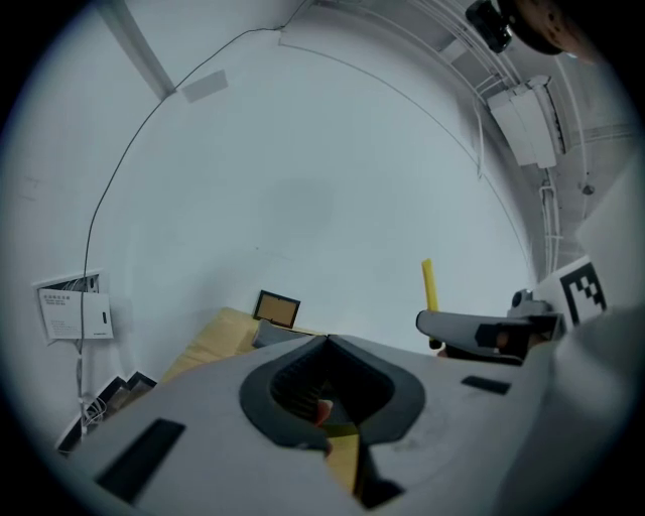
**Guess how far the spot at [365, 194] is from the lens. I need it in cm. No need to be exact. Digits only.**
58

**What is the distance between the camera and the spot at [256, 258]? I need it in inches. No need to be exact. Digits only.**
20

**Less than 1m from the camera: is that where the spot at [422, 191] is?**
Yes

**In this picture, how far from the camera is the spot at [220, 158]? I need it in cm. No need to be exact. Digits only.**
44

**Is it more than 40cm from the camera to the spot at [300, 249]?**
Yes

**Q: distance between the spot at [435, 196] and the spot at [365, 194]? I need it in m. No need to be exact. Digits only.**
0.44

